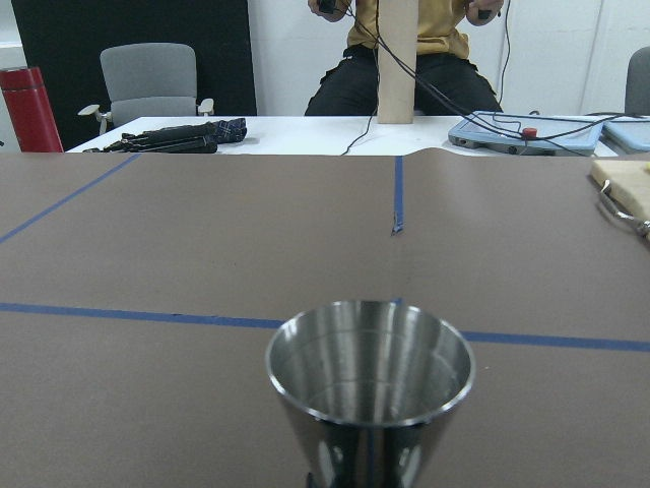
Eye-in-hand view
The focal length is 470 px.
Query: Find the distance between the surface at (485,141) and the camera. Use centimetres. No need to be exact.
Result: 101 centimetres
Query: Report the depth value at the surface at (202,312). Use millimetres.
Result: 365 millimetres
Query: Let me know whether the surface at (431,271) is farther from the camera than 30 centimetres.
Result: Yes
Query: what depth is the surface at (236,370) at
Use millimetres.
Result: 307 millimetres
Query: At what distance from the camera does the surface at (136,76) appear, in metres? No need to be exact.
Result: 2.27 metres
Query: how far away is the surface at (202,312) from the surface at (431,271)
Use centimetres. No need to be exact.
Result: 19 centimetres
